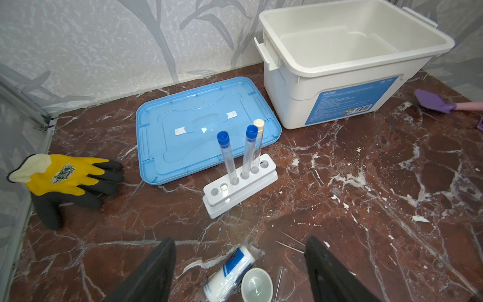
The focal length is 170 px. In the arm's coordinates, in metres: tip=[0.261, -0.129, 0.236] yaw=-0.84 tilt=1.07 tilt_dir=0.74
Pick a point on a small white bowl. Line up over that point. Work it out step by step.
Small white bowl: pixel (257, 285)
Spot straight below the gripper: (240, 265)
Error right in the image ≈ 0.025 m
Error up in the image ≈ -0.023 m
Image right, in the arm's axes = (cos(yaw), sin(yaw)) = (cos(-0.84), sin(-0.84)) = (0.667, -0.745)
Image up, in the arm's axes = (-sin(yaw), cos(yaw)) = (0.745, 0.667)
Move = error right · image right + error up · image up = 0.025 · (0.667, -0.745) + (-0.023) · (0.745, 0.667) = (0.000, -0.034) m
Target = tip + move = (0.261, -0.129) + (0.000, -0.034) = (0.261, -0.163) m
Length of the move = √(0.000² + (-0.034)²) = 0.034 m
Lined up before moving (within 0.02 m)? 0.034 ≥ 0.02, so no
